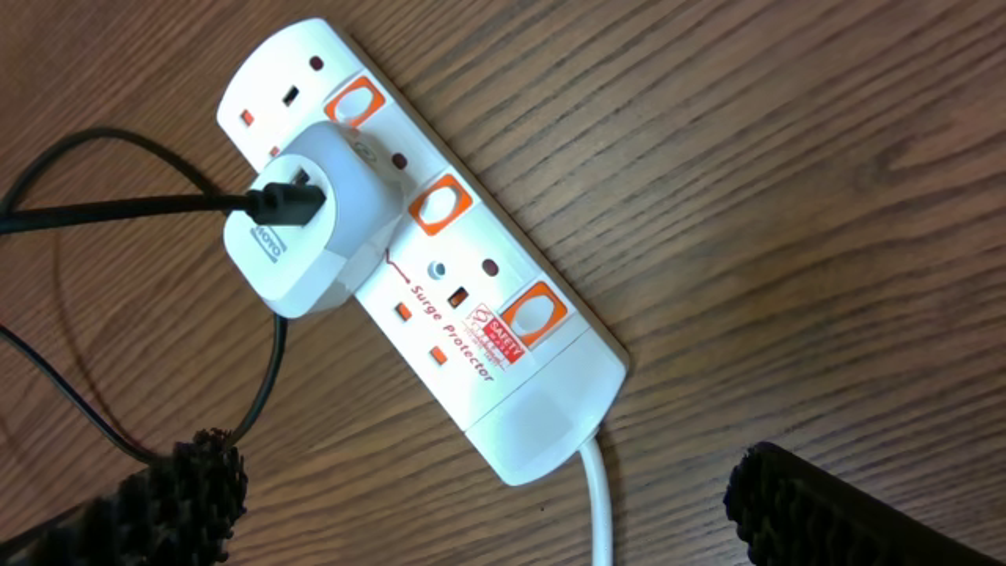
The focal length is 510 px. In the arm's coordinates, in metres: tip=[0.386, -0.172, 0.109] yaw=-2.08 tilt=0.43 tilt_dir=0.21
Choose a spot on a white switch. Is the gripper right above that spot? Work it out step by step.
White switch: at (532, 316)
Where the gripper would land: (574, 351)
Gap right in the image ≈ -0.016 m
Gap up in the image ≈ 0.012 m
Image right, in the arm's axes = (cos(yaw), sin(yaw)) = (cos(-2.08), sin(-2.08)) = (-0.487, -0.873)
Image up, in the arm's axes = (-sin(yaw), cos(yaw)) = (0.873, -0.487)
Move = gap right × image right + gap up × image up = -0.016 × (-0.487, -0.873) + 0.012 × (0.873, -0.487) = (0.018, 0.008) m
Target = tip + move = (0.386, -0.172) + (0.018, 0.008) = (0.404, -0.164) m
Distance to move = √(0.018² + 0.008²) = 0.01970 m
Lined up (within 0.02 m)? 0.01970 < 0.02, so yes
